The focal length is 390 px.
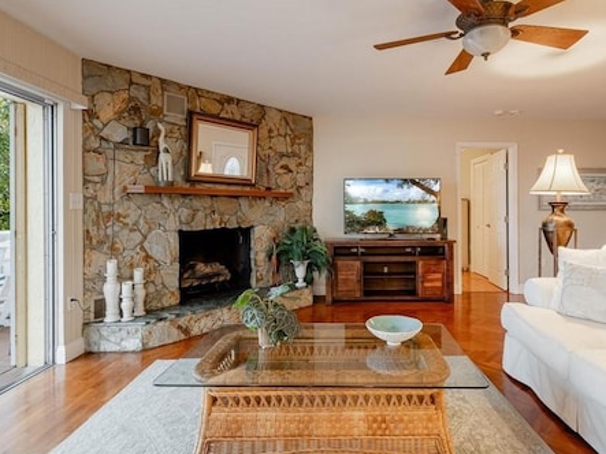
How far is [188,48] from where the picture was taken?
2.74 metres

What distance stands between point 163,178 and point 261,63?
129 cm

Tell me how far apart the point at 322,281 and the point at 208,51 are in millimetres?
2872

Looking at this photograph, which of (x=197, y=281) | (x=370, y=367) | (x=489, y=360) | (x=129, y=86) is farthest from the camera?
(x=197, y=281)

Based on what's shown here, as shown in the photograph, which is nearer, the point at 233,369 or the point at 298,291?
the point at 233,369

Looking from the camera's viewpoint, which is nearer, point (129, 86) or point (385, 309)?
point (129, 86)

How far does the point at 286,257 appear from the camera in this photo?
4.47 metres

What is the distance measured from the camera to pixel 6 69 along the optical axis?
235 centimetres

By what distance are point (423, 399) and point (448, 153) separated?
3.72m

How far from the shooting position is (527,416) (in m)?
2.00

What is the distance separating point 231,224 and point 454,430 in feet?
9.31

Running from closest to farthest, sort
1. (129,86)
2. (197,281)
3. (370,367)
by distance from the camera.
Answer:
(370,367) < (129,86) < (197,281)

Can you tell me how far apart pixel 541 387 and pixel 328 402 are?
4.19 feet

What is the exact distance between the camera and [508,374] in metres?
2.47

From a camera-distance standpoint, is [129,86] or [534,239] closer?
[129,86]

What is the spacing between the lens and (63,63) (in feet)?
9.27

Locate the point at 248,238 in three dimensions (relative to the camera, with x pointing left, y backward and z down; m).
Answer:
(0.58, -4.39, 0.12)

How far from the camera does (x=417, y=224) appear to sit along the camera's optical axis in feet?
14.9

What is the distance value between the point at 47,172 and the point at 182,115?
3.88 ft

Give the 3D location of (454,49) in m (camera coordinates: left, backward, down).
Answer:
(-1.07, -2.55, -1.24)

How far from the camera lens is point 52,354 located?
2968 mm

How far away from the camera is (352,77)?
3.20m

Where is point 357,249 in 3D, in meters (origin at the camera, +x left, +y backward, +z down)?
(-0.66, -4.52, 0.26)
